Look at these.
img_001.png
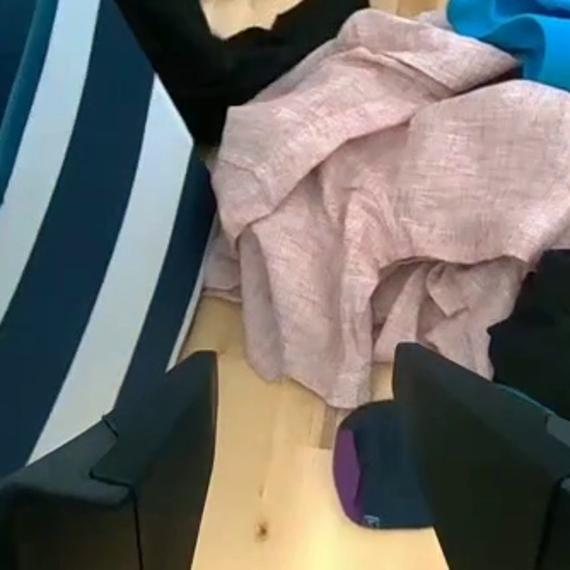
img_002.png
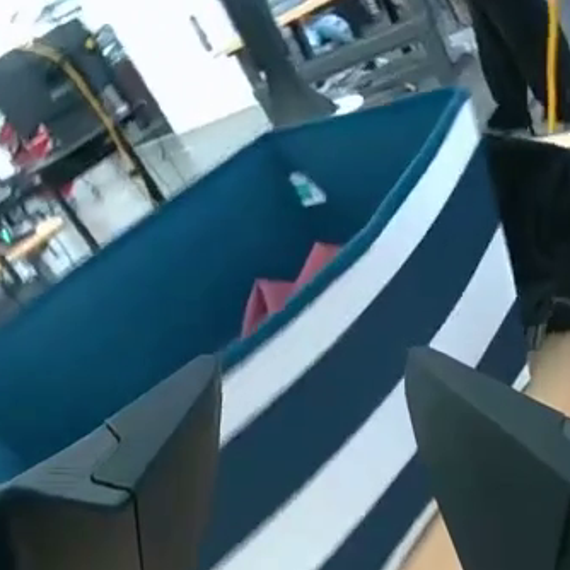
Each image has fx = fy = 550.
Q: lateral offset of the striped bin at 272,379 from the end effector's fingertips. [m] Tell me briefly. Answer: From here, 0.005 meters to the left.
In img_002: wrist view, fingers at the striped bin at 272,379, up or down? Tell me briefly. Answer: Down.
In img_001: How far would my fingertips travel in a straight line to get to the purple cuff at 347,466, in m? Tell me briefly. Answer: I estimate 0.274 meters.
